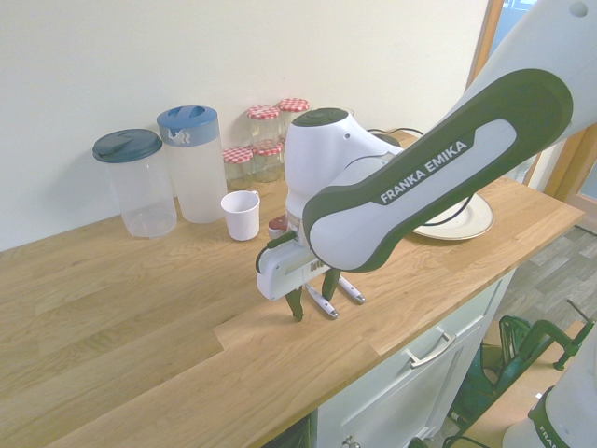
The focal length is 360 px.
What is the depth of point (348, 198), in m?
0.34
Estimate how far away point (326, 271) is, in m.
0.62
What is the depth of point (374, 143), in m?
0.42
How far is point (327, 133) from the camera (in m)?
0.41
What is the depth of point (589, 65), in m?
0.25
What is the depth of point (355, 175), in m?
0.38
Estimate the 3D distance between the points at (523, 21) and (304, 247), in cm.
34.3
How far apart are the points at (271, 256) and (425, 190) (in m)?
0.25
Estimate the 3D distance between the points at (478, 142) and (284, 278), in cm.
32.0
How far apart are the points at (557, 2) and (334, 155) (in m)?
0.23
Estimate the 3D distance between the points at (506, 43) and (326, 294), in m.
0.47
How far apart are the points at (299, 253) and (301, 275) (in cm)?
4.6
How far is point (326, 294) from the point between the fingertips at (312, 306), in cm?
3.4
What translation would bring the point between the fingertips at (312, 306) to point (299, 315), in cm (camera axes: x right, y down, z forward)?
-2.3, 0.6, -3.6
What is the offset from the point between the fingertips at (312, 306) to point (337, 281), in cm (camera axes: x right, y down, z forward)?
4.1, -4.6, -1.1
